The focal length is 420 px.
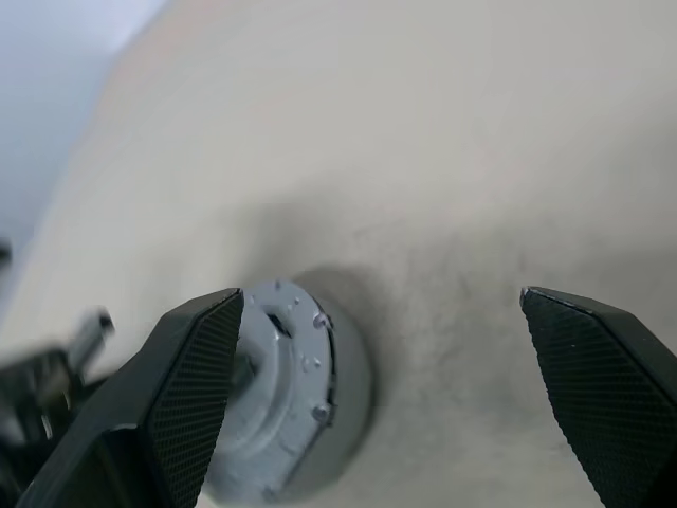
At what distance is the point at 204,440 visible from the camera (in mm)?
75

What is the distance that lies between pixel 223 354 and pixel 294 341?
0.075 metres

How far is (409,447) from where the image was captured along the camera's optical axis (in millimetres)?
153

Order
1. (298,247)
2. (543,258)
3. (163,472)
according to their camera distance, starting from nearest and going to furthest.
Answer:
(163,472) < (543,258) < (298,247)

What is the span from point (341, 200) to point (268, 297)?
0.227ft

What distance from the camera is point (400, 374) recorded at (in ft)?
0.543

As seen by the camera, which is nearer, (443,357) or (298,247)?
(443,357)

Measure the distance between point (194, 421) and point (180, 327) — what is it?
16mm

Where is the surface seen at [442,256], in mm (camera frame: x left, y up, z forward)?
(-44, -1, 169)

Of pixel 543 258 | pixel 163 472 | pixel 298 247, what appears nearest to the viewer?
pixel 163 472

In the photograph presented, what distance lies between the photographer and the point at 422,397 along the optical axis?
15.6cm

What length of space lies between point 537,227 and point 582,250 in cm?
1.7

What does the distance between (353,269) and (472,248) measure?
5.9cm

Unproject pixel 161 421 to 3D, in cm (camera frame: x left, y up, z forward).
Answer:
(2.5, -2.4, 5.9)

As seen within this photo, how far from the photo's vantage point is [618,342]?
0.069 metres

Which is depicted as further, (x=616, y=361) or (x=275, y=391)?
(x=275, y=391)

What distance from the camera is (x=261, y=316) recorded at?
17.0 centimetres

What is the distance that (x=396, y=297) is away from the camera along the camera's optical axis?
0.178 metres

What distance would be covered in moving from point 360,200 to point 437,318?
0.074 meters

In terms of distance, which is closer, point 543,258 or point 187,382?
point 187,382

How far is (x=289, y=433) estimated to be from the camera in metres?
0.147

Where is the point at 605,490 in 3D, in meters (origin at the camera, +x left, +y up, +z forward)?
(-0.046, -0.040, 0.070)

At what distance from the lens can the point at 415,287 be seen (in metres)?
0.173
